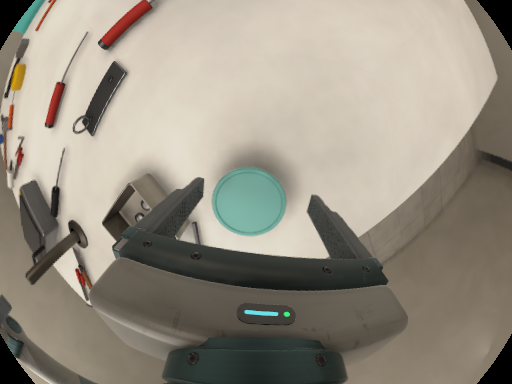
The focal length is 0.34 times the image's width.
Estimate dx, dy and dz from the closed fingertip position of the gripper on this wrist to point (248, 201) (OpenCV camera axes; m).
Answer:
(-0.012, 0.009, 0.033)

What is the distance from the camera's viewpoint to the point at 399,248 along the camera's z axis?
125.0 cm

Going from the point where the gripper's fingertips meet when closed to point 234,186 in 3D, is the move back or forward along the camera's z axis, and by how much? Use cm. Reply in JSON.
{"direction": "forward", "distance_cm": 2.6}

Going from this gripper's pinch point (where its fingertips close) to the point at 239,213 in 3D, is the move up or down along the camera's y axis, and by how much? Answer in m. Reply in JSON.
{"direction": "down", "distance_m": 0.026}

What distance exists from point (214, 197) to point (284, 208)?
0.10m

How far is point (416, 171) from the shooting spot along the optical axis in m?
0.26

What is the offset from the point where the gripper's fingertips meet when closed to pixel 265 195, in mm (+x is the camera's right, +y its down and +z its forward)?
(11, 1, 30)

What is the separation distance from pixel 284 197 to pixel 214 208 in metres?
0.10

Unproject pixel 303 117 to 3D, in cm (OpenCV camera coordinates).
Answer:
(7.1, -11.1, 24.0)

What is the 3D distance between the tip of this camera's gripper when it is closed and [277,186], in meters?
0.04

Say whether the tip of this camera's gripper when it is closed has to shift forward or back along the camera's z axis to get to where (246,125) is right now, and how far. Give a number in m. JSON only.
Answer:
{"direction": "forward", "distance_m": 0.038}

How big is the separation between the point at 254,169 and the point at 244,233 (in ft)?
0.32

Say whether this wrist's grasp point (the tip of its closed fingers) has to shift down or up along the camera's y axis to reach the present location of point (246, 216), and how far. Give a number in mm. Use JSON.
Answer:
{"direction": "down", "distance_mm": 31}

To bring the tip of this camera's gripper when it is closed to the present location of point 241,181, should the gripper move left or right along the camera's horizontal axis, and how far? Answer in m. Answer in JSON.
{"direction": "left", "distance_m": 0.021}

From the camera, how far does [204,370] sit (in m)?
0.02

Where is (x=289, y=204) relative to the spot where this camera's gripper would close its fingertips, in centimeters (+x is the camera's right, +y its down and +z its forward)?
(5.4, 1.7, 8.2)

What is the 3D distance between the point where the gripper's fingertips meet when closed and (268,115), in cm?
12.1

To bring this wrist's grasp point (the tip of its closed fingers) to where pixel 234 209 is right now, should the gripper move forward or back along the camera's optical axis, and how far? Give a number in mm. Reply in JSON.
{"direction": "forward", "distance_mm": 38}

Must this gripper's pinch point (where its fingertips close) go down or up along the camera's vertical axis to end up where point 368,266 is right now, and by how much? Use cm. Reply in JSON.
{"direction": "down", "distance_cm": 3.5}

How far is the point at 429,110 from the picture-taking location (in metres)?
0.21
